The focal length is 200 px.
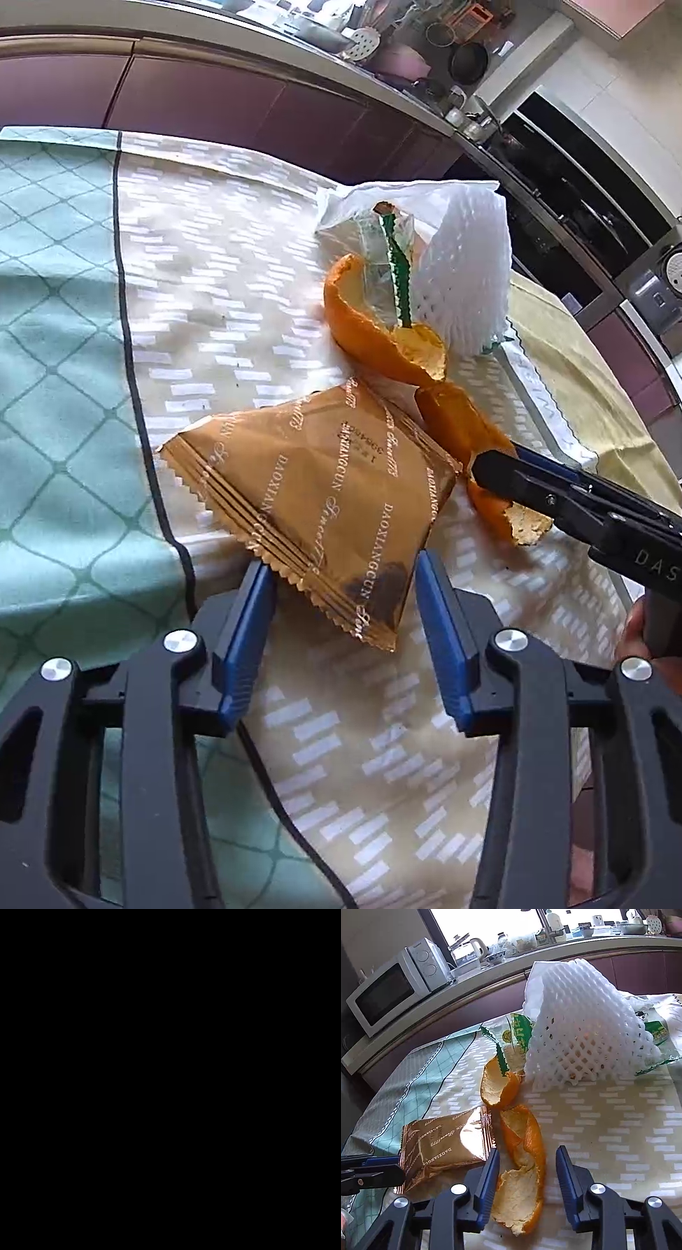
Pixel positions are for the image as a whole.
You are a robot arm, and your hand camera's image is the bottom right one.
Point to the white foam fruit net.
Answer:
(586,1028)

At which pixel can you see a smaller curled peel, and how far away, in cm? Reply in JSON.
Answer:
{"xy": [500, 1086], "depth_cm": 17.3}

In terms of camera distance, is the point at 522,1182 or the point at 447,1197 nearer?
the point at 447,1197

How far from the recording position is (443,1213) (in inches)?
2.27

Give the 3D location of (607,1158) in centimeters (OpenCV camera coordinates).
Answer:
(6.4, 5.1, 11.0)

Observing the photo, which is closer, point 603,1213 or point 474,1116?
point 603,1213

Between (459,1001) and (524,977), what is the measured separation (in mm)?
222

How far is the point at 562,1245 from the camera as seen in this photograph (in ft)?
0.255

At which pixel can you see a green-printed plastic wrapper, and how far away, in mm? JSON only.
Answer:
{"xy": [519, 1035], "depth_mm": 187}

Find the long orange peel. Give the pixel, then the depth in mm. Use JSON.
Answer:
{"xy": [525, 1171], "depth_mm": 115}

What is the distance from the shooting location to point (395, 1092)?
0.324 metres

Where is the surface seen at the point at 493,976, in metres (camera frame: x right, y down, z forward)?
(-0.063, -0.329, 0.558)

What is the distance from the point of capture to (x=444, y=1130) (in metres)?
0.165

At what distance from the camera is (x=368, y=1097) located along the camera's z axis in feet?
2.224

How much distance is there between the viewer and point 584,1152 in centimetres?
12.1

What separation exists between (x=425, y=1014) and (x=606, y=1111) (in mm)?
615

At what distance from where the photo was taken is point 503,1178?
116 mm

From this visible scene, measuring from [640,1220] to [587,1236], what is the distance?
42mm

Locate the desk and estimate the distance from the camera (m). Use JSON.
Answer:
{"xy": [668, 1140], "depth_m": 0.098}

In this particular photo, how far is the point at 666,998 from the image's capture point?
8.46 inches

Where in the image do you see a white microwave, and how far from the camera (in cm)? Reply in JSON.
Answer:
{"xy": [398, 984], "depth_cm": 65.0}

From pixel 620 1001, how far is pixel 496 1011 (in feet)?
1.768

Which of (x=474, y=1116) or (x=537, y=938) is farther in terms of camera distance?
(x=537, y=938)
